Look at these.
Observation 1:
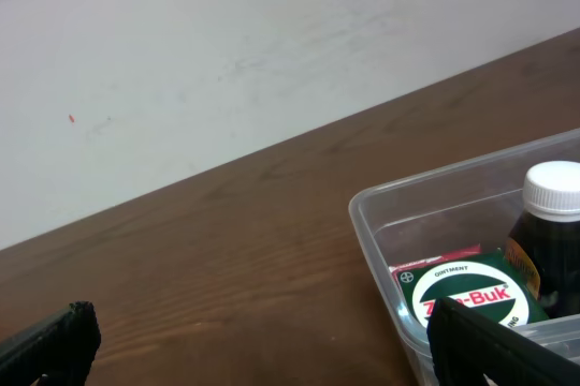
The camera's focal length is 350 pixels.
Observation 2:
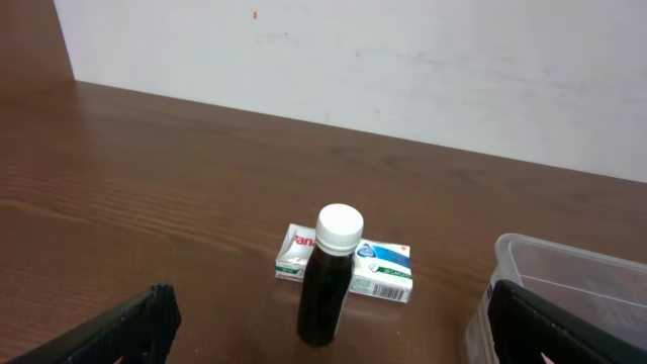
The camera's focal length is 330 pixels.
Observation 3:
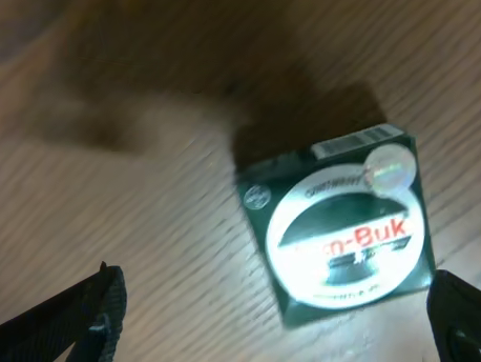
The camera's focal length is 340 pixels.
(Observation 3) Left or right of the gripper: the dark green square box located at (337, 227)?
right

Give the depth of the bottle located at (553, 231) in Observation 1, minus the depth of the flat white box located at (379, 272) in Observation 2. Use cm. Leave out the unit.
-10.1

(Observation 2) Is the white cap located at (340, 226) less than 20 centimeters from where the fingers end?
Yes

